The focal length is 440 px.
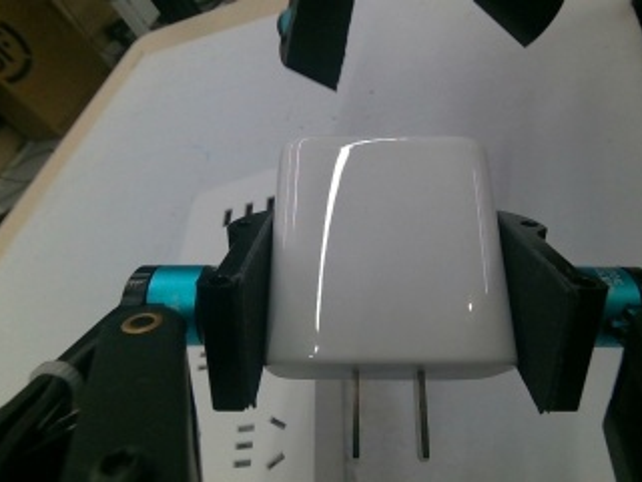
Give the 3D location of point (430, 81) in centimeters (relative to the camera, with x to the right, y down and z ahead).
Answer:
(7.7, -11.2, 30.1)

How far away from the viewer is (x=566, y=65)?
0.26 meters

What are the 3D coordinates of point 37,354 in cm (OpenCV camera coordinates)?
(-19.1, 7.7, 30.3)

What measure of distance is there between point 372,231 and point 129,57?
605mm

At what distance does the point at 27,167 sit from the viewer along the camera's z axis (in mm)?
2187

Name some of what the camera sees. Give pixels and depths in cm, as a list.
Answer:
- charger (384,250): 9.1 cm
- strip (263,446): 16.8 cm

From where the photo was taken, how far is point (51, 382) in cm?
6.9

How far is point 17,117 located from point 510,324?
276.4 cm

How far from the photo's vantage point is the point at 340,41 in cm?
15.6

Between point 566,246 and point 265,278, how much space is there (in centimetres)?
16.2

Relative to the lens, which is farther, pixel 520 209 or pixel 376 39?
pixel 376 39

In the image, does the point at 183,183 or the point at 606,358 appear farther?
the point at 183,183

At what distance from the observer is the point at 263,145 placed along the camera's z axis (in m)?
0.34

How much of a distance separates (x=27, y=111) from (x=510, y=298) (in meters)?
2.68

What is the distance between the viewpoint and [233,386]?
0.08 m

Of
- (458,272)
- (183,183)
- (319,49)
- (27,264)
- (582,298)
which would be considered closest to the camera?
(582,298)

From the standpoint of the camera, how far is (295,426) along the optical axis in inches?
6.61

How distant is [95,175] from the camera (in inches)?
16.53
